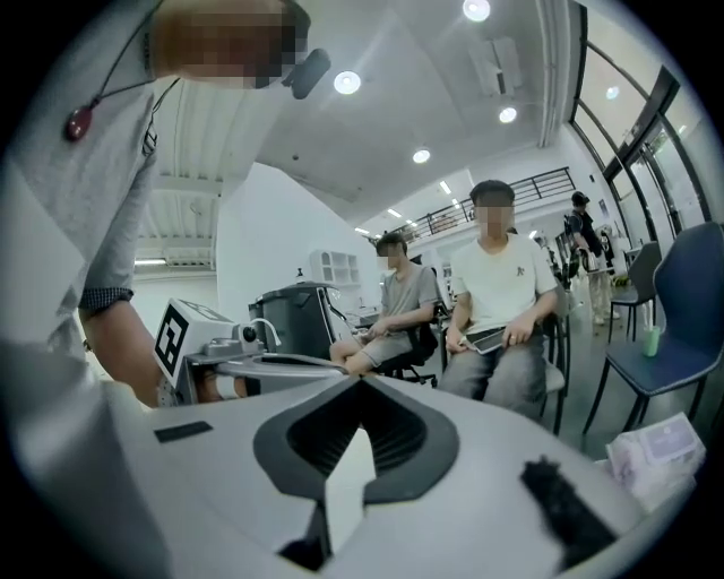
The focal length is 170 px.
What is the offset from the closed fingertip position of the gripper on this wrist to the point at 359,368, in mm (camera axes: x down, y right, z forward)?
(397, -32, 818)

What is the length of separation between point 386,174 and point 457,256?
242.73 inches

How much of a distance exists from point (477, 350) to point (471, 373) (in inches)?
5.06

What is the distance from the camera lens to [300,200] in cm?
295.0

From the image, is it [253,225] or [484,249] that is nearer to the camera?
[484,249]

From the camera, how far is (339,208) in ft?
20.667

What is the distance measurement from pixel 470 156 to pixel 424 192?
2101 millimetres

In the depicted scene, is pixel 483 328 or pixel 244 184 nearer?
pixel 483 328

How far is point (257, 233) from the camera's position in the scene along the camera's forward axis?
7.169 ft

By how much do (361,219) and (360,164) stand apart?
2.641m

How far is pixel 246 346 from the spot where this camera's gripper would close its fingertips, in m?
0.131

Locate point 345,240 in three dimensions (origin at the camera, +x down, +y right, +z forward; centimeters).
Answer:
(-110.4, -45.5, 371.5)

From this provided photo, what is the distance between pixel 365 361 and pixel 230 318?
1161 millimetres

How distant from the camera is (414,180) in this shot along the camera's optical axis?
5.641 m

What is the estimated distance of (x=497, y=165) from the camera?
3.920m

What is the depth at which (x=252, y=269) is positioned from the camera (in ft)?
6.712

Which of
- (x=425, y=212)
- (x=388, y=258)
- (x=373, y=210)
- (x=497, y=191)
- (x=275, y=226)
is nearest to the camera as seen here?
(x=497, y=191)

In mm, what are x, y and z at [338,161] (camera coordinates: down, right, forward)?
(-4124, -870, 4680)

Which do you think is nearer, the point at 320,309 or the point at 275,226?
the point at 320,309

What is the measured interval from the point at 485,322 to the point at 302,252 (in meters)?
2.775

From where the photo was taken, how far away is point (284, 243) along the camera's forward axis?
253.2 centimetres

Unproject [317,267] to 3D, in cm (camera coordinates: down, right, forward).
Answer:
(-37.7, -82.7, 282.6)

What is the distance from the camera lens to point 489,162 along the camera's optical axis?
409.2cm

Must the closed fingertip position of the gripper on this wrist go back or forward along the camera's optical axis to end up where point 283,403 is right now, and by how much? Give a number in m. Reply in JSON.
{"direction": "back", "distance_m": 0.039}

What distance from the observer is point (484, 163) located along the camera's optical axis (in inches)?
166.42

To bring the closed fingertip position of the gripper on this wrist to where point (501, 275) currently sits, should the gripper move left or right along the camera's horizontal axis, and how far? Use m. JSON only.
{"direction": "right", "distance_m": 0.587}

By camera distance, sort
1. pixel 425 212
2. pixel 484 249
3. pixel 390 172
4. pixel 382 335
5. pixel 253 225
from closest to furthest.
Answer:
pixel 484 249 < pixel 382 335 < pixel 253 225 < pixel 390 172 < pixel 425 212
